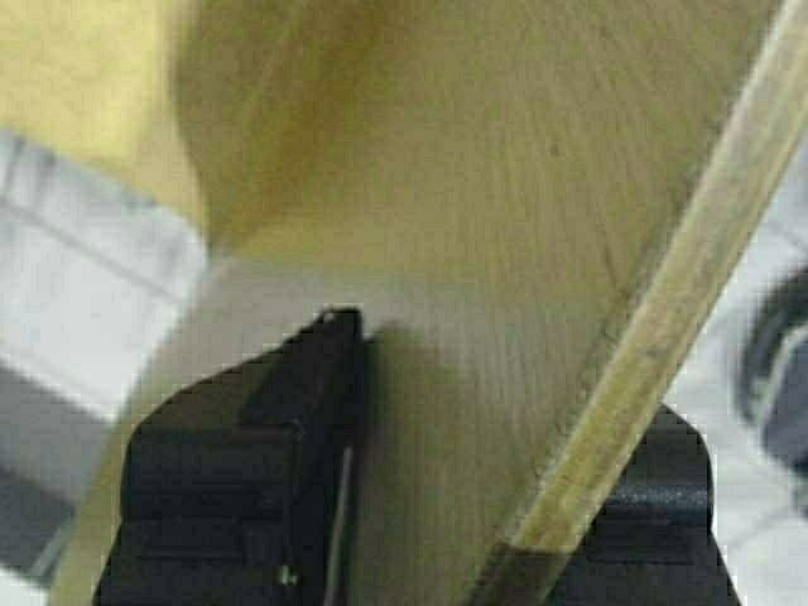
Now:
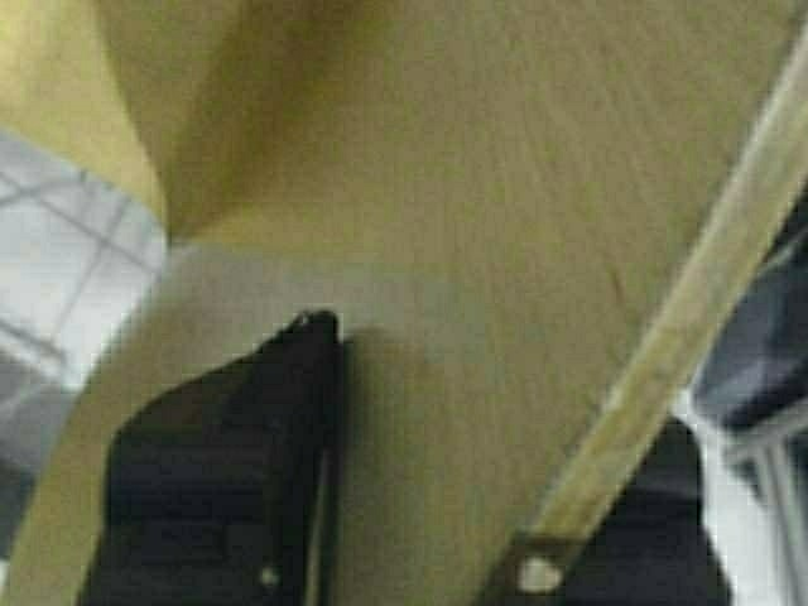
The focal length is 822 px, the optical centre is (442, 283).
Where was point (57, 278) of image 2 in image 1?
out of view
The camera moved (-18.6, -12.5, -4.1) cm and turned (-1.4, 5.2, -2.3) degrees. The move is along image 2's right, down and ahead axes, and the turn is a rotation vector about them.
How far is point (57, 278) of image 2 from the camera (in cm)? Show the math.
Same point in image 1: out of view, so can't triangulate
Estimated depth ≈ 107.0 cm
